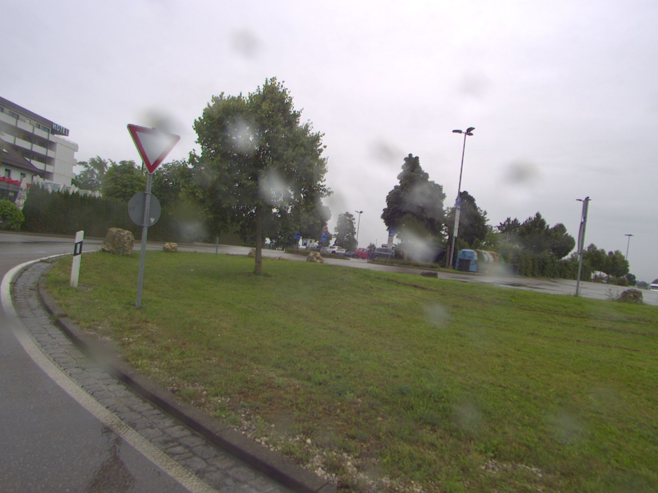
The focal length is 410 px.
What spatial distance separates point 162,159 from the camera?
23.7ft

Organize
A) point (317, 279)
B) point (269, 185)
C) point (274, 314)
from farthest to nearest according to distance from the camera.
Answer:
point (317, 279) → point (269, 185) → point (274, 314)

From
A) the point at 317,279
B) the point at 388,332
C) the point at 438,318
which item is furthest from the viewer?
the point at 317,279

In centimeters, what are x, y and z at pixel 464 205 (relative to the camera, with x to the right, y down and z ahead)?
(1250, -365, 3706)

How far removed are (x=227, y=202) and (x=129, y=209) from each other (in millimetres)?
26266

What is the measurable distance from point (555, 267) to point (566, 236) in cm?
454

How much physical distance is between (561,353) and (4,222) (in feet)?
98.3

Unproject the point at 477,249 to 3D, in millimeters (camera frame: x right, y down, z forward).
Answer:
(11273, 222, 30322)

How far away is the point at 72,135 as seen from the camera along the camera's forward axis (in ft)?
21.9

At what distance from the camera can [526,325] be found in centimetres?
823

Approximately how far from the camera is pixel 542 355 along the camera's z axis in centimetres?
633

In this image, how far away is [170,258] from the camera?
16.5 meters

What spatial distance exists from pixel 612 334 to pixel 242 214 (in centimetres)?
1017

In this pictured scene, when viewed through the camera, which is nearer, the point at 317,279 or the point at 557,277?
the point at 317,279

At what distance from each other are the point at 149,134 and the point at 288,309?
396 centimetres

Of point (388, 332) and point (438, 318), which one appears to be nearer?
point (388, 332)

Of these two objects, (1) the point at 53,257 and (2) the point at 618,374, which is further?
(1) the point at 53,257

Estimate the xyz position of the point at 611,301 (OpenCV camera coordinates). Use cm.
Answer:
(793, 148, 1100)

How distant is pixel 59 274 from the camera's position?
915 cm

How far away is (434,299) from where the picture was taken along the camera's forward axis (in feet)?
33.5

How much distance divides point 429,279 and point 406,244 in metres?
17.8

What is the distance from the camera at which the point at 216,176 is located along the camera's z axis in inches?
416

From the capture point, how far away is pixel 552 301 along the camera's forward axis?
10065 millimetres
